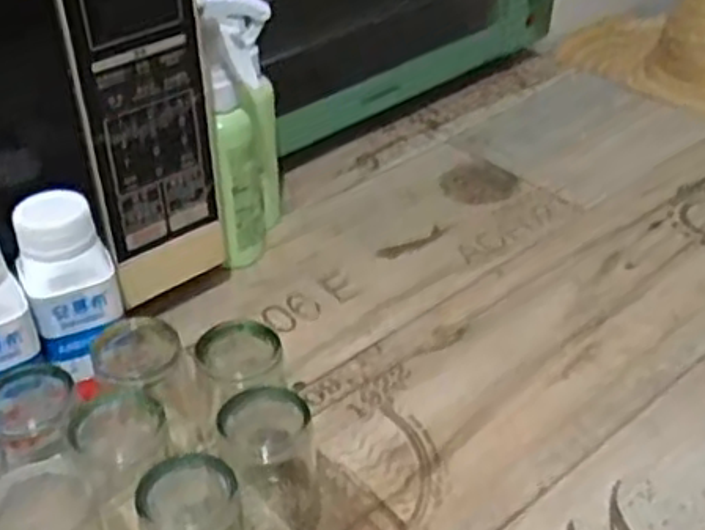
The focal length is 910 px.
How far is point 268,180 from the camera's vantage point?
0.67 m

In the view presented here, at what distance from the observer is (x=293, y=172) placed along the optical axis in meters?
0.76

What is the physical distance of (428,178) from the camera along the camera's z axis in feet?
2.44

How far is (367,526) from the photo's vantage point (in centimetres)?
47.9

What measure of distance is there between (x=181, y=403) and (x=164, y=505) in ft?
0.35

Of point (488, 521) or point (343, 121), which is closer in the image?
point (488, 521)

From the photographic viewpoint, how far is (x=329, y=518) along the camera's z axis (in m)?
0.48

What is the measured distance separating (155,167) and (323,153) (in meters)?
0.26

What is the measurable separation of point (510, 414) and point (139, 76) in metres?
0.29

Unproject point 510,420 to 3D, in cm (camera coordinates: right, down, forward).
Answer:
(9.4, 9.3, 54.0)

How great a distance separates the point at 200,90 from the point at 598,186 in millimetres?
359

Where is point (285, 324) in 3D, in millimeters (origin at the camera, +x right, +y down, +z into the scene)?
(-45, 40, 606)

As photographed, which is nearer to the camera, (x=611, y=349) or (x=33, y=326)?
(x=33, y=326)

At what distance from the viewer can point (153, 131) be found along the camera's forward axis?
1.735 ft

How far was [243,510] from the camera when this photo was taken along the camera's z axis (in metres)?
0.49

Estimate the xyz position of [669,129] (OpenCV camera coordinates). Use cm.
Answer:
(28.3, -12.1, 81.9)

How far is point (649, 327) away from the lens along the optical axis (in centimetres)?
60.5

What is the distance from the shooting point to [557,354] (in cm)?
58.6

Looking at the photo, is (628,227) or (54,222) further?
(628,227)

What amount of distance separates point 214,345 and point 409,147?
35.3 centimetres

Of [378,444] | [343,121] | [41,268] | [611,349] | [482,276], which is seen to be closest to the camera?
[41,268]

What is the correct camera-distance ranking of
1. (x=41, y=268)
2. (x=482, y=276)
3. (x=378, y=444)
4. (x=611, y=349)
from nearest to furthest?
(x=41, y=268)
(x=378, y=444)
(x=611, y=349)
(x=482, y=276)

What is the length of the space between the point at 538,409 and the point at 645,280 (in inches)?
6.16
